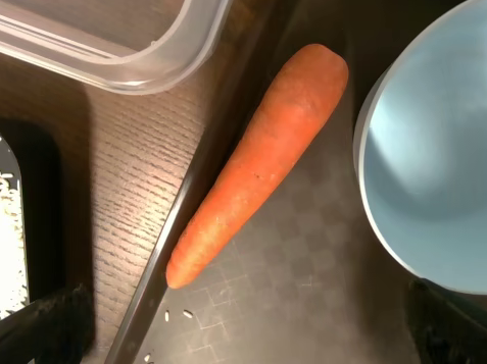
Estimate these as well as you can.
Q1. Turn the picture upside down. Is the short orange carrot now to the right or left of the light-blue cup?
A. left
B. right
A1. B

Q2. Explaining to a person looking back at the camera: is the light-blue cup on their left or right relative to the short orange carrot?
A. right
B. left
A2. B

